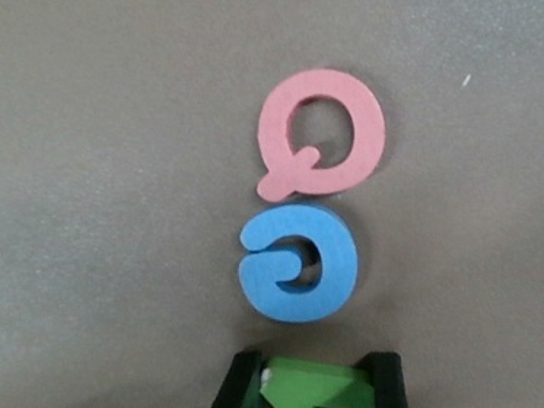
Q1. To place the blue C-shaped letter at 270,265 at the pink letter at 293,174, would a person move it down or up in the picture?
A1. up

Q2. At a 20 millimeters opening, is the pink letter at 293,174 too wide for the gripper fingers? Return a boolean.
A2. true

Q3. Hey, quick question: would the blue C-shaped letter at 270,265 be too wide for the gripper if the fingers open to 70 millimeters? Return a boolean.
A3. false

